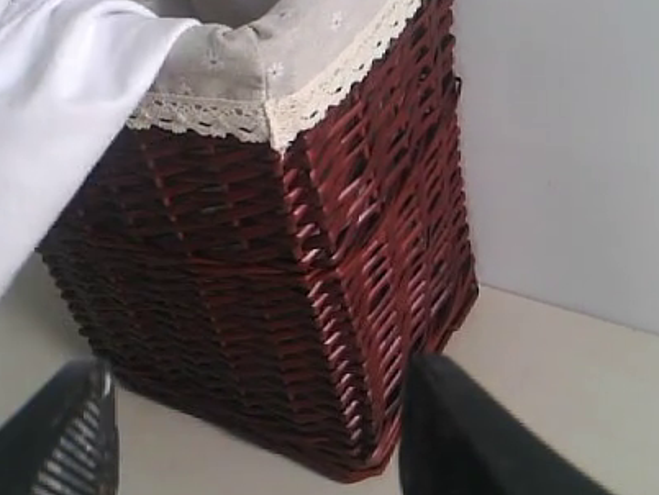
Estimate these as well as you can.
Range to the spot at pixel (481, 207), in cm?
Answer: Estimated at 67.0 centimetres.
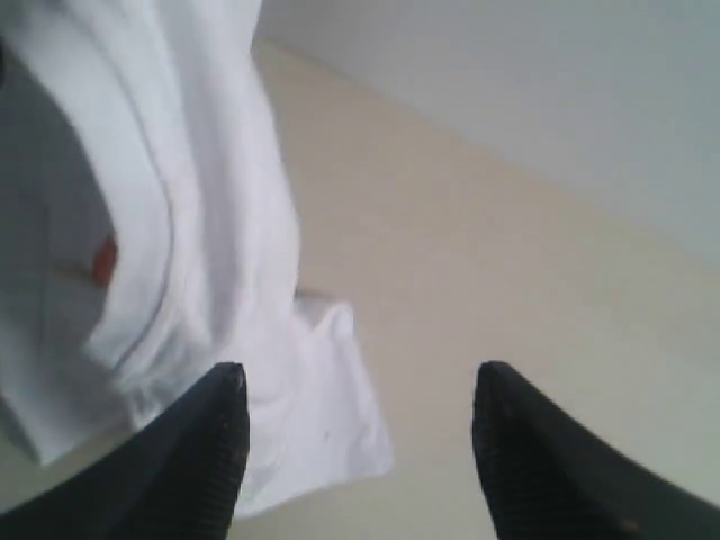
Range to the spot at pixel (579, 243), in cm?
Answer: Estimated at 63.9 centimetres.
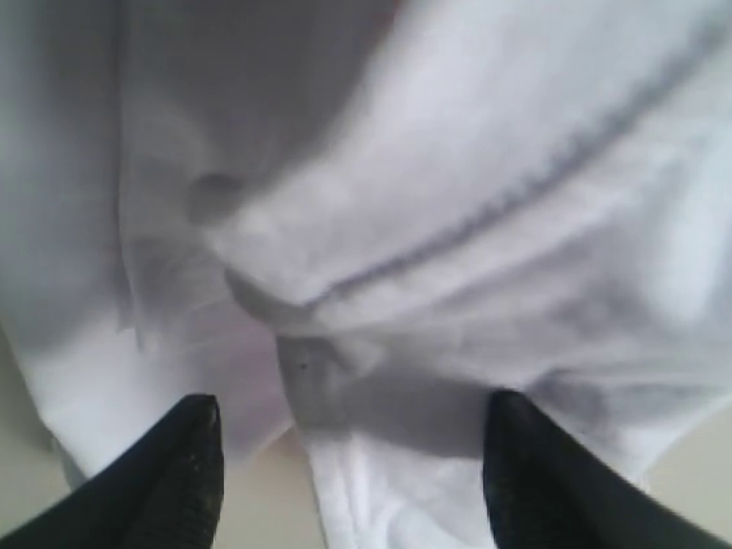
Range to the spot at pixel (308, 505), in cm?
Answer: Estimated at 30.4 centimetres.
